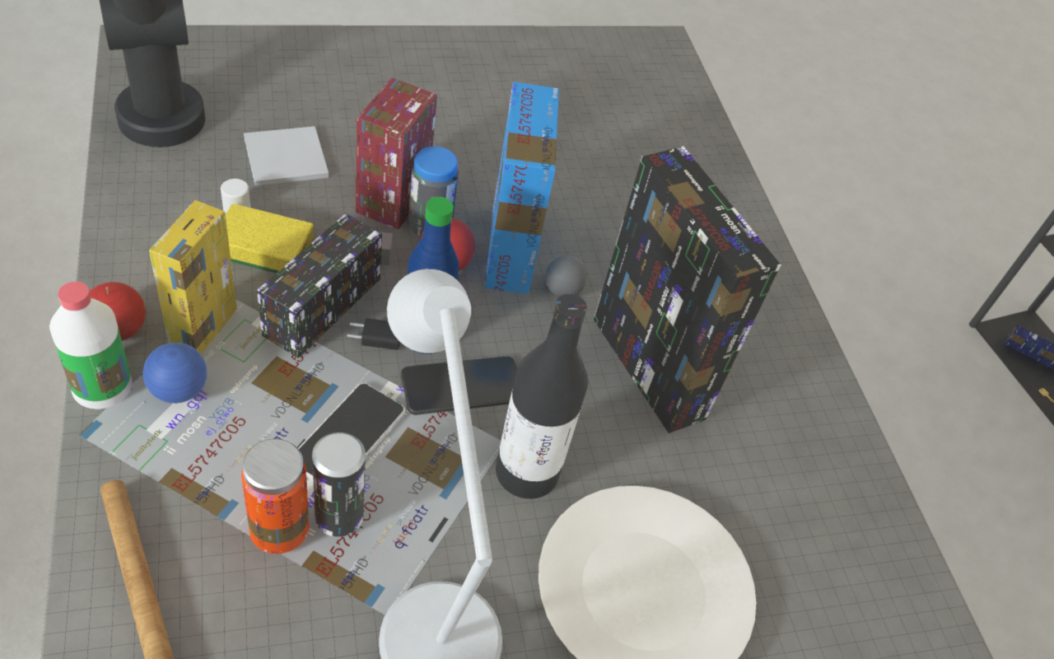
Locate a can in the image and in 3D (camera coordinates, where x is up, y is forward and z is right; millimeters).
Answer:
[338, 483], at (-155, 1019, -189)

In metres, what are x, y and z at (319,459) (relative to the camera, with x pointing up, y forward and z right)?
(-0.130, 1.014, -0.207)

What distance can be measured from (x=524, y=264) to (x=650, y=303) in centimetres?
19.9

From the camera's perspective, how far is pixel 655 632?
1087mm

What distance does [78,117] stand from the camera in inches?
103.85

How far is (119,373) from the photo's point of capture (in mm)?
1150

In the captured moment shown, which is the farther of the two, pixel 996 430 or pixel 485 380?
pixel 996 430

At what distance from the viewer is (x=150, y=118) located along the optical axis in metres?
1.439

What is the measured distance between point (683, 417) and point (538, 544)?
0.810ft

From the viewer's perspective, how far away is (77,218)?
241.8 centimetres

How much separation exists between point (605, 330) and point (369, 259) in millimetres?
321

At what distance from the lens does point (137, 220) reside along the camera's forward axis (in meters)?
1.360

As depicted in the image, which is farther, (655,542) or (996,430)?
(996,430)

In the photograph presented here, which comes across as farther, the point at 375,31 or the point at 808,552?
the point at 375,31

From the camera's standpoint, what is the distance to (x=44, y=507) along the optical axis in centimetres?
194.6

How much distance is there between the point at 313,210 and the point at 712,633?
2.538ft

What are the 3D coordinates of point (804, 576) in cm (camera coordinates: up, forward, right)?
(-28.2, 116.0, 31.7)

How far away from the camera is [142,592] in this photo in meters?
1.015
